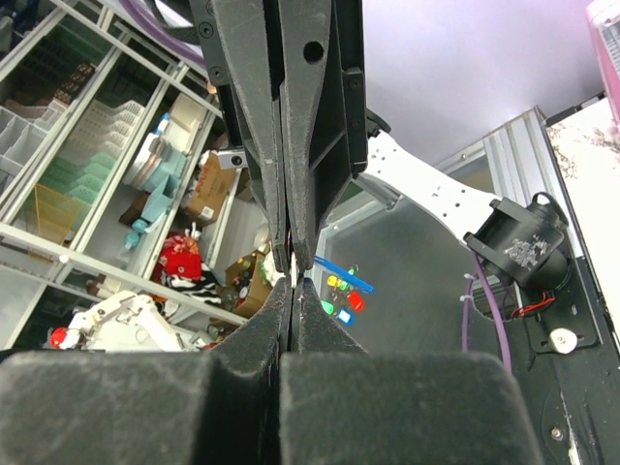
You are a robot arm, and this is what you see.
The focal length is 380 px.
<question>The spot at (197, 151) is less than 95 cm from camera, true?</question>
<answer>no</answer>
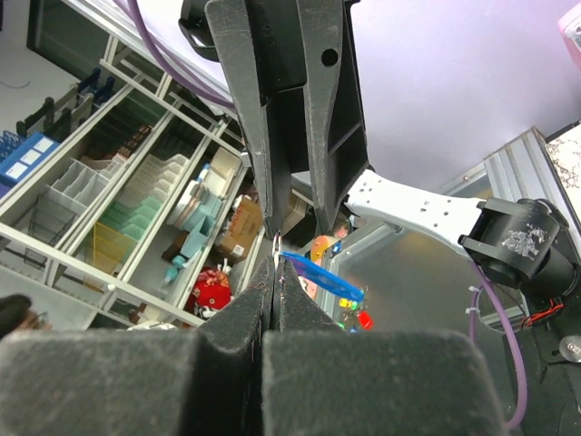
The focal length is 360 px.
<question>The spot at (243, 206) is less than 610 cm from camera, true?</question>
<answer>yes</answer>
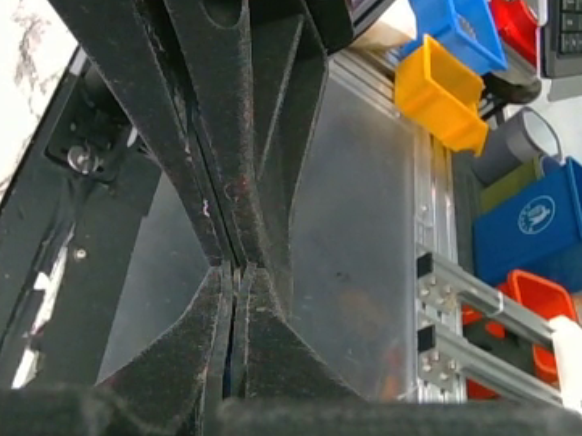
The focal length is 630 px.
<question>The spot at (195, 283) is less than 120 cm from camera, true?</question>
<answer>yes</answer>
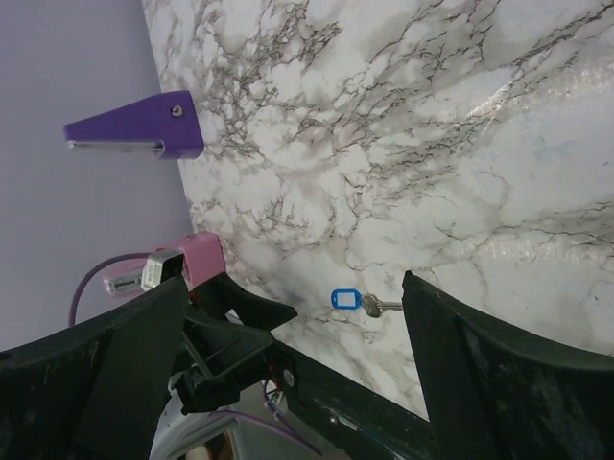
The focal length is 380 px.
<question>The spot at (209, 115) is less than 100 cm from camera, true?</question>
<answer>yes</answer>
